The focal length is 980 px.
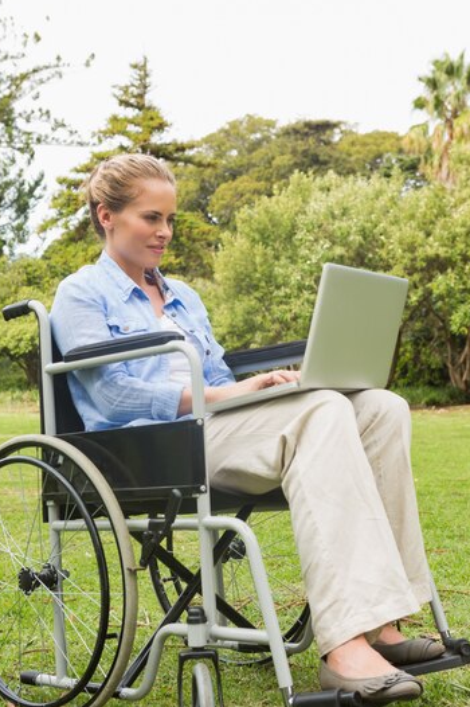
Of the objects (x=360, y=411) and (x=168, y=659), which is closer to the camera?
(x=360, y=411)

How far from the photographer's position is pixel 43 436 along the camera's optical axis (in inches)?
85.2

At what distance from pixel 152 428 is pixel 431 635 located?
4.06ft

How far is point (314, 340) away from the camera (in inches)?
75.6

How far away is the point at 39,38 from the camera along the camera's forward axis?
23.5 meters

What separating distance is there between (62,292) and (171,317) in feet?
1.05

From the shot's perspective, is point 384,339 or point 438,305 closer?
point 384,339

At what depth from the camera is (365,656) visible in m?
1.75

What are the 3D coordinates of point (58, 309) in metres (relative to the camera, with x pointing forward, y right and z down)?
(2.23, -0.40, -0.10)

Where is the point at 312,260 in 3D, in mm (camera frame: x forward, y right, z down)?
(18150, 1423, -1720)

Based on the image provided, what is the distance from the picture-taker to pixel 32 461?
2128 millimetres

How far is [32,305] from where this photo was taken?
2.26m

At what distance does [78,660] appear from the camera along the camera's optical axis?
261 cm

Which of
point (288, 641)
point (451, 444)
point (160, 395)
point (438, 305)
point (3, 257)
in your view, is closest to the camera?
point (160, 395)

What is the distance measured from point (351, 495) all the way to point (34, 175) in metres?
23.6

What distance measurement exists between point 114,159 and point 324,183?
19.1 meters

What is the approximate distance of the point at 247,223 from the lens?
20.4 m

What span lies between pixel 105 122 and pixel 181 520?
2204 cm

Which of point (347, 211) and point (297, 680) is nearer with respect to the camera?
point (297, 680)

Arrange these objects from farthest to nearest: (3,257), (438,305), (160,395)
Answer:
(3,257)
(438,305)
(160,395)

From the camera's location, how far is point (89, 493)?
211cm

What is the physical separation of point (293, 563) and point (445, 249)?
13.3 meters

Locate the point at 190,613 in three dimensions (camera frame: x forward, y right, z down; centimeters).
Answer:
(188, -9, 50)
